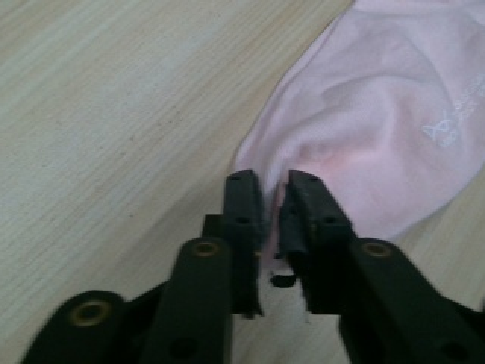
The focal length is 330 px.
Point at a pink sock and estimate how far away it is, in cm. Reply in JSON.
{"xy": [394, 100], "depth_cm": 11.9}
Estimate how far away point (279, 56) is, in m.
0.142
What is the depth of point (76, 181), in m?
0.116
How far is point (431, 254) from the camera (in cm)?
13.3
